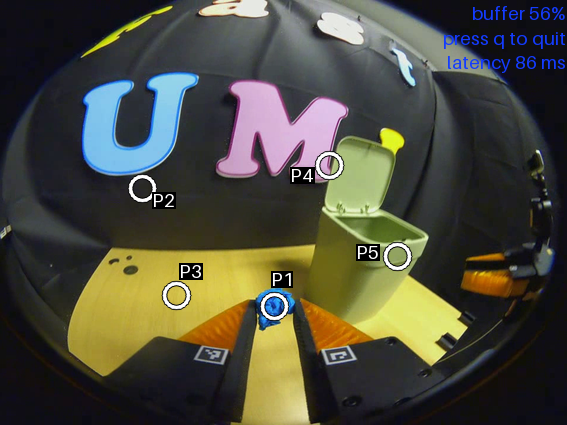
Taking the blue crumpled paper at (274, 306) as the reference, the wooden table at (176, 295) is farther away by 26.4 cm.
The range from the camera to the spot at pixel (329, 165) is 54.0 cm.
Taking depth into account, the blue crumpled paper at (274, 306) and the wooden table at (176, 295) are 41.0 cm apart.
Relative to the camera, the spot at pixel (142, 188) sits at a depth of 39.3 cm.
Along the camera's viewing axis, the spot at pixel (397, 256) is 26.9 cm out.
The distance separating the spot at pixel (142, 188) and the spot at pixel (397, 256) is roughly 59.5 cm.
